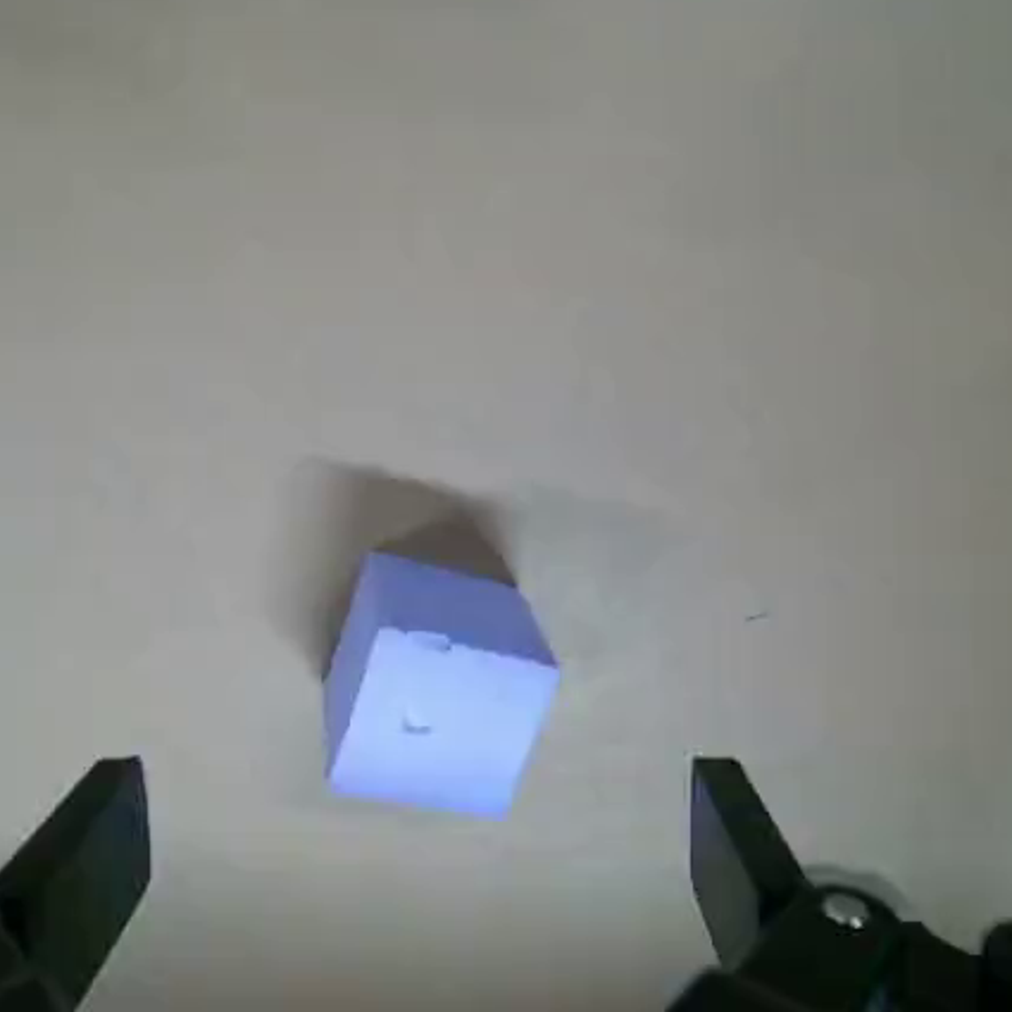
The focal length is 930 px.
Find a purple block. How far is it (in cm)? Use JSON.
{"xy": [439, 686], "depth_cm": 28.1}
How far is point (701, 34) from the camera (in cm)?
29.9
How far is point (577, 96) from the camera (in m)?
0.297
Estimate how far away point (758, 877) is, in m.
0.106
